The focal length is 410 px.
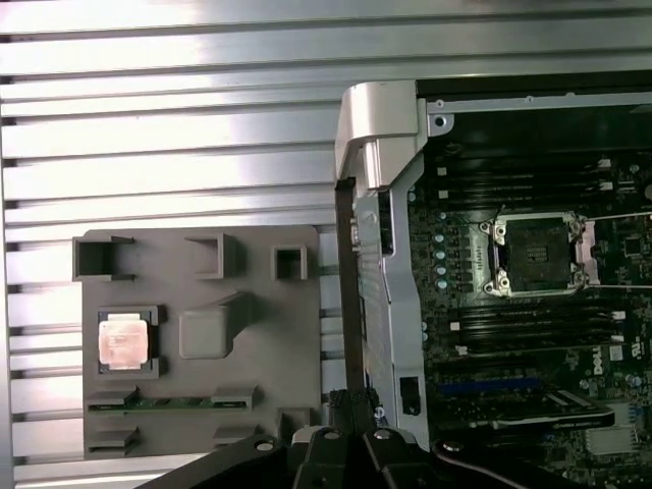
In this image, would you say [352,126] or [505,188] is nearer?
[352,126]

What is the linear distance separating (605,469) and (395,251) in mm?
325

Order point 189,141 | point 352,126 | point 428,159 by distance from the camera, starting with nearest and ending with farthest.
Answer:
point 352,126
point 428,159
point 189,141

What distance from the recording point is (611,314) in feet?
1.16

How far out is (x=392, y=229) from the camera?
231 millimetres

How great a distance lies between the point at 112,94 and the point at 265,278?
22.9 cm

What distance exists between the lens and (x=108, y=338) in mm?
355

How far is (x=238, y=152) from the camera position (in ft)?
1.26

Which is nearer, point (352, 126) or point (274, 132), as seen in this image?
point (352, 126)

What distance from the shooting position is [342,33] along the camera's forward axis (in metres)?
0.39

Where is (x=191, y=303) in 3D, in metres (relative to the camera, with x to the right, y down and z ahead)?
(-0.123, 0.050, 0.373)

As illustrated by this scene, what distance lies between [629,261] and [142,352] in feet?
1.48

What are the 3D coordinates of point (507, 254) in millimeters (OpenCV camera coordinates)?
(166, 5, 364)

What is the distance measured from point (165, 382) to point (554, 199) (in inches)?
15.55

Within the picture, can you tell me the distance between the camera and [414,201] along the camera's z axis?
1.200ft

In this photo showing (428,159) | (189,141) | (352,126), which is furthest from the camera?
(189,141)

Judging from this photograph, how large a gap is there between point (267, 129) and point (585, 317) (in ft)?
1.12

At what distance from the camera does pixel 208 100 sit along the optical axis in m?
0.38

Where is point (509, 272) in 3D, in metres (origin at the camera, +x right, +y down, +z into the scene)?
(0.168, 0.022, 0.364)

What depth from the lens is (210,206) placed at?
38.2cm

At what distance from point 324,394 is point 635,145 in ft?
1.18

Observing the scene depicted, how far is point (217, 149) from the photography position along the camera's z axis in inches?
15.09
